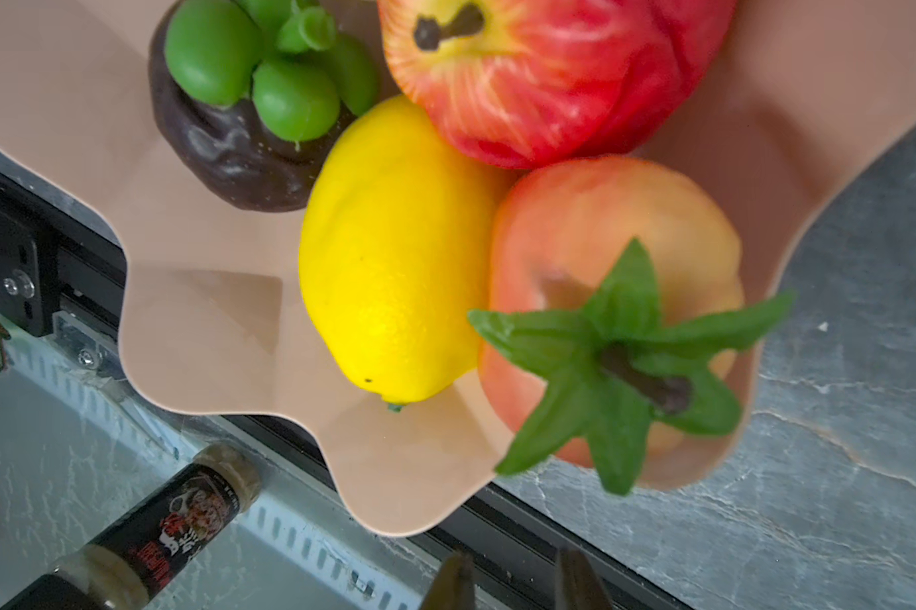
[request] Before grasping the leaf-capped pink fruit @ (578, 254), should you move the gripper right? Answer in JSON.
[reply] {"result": true}
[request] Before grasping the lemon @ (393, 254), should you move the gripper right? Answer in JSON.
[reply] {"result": false}
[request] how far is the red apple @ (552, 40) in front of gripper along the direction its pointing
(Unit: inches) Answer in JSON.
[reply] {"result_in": 0.8}
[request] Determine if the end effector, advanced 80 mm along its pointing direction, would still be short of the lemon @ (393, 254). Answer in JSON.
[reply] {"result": false}
